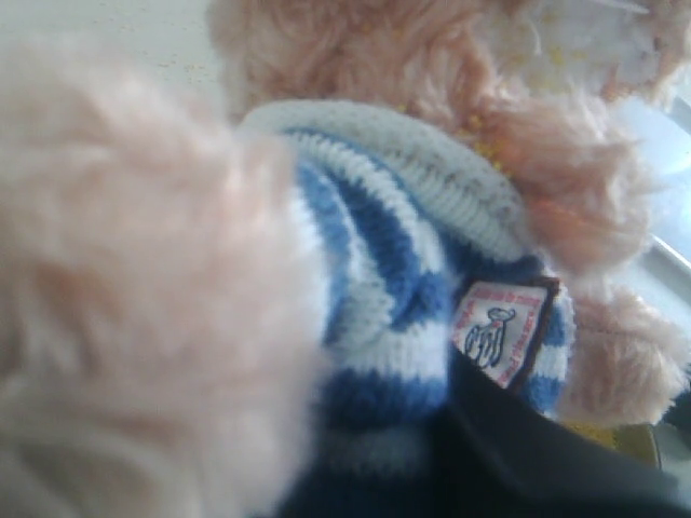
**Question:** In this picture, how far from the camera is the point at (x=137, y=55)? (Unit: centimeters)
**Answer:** The point at (x=137, y=55) lies at roughly 36.5 centimeters from the camera.

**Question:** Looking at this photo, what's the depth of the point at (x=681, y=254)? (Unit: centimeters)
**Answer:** Relative to the camera, the point at (x=681, y=254) sits at a depth of 44.5 centimeters.

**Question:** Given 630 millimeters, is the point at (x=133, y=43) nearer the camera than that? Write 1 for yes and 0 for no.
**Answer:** 1

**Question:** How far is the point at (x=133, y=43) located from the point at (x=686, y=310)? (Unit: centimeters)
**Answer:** The point at (x=133, y=43) and the point at (x=686, y=310) sit about 46.2 centimeters from each other.

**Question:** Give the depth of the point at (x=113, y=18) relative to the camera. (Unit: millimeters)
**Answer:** The point at (x=113, y=18) appears at a camera distance of 372 millimeters.

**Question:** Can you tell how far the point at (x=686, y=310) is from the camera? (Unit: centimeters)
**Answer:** The camera is separated from the point at (x=686, y=310) by 42.7 centimeters.

